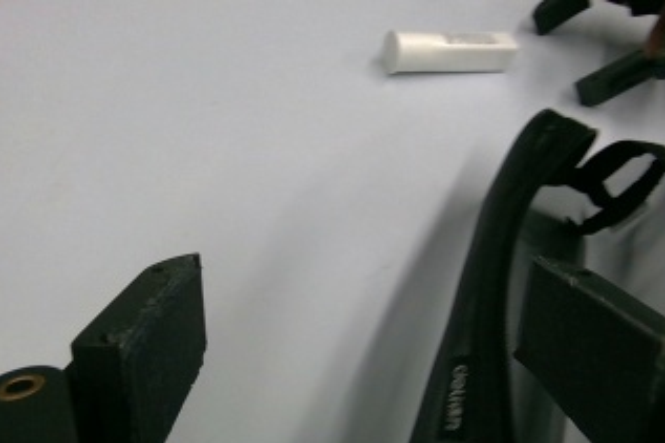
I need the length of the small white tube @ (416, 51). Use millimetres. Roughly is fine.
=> 92
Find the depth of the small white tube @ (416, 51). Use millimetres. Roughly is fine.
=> 294
